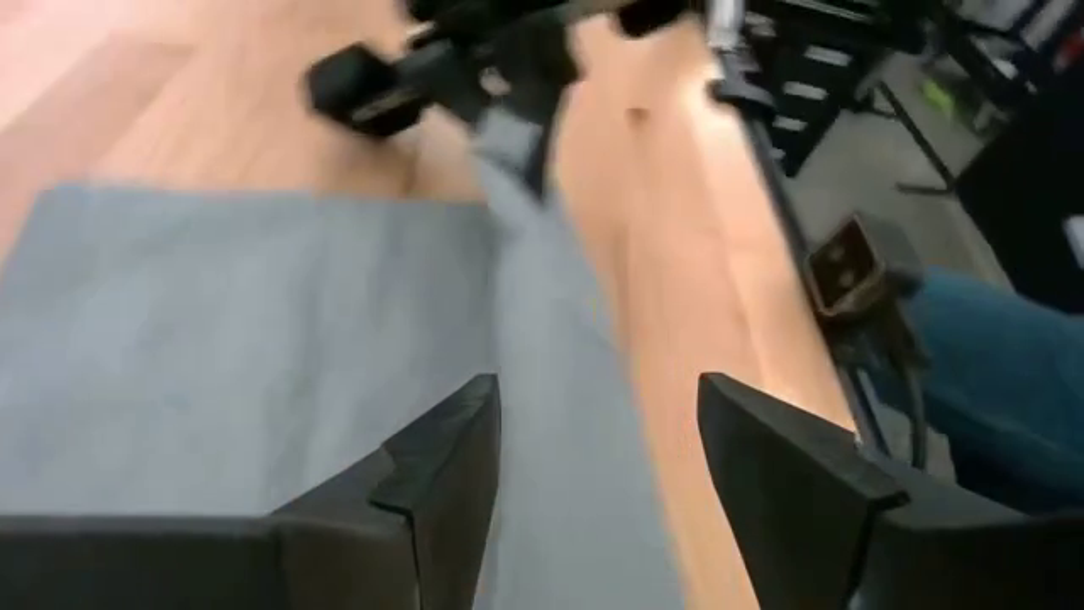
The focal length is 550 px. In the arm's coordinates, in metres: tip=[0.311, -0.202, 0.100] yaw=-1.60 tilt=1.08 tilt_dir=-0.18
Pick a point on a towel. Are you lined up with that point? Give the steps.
Towel: pixel (254, 339)
Where the gripper would land if lowered straight down: (486, 570)
Gap right in the image ≈ -0.105 m
Gap up in the image ≈ 0.084 m
Image right, in the arm's axes = (cos(yaw), sin(yaw)) = (cos(-1.60), sin(-1.60)) = (-0.029, -1.000)
Image up, in the arm's axes = (-sin(yaw), cos(yaw)) = (1.000, -0.029)
Move = gap right × image right + gap up × image up = -0.105 × (-0.029, -1.000) + 0.084 × (1.000, -0.029) = (0.087, 0.103) m
New position = tip + move = (0.311, -0.202) + (0.087, 0.103) = (0.398, -0.099) m
Distance to move = √(0.087² + 0.103²) = 0.135 m
Lined up (within 0.02 m)? 0.135 ≥ 0.02, so no
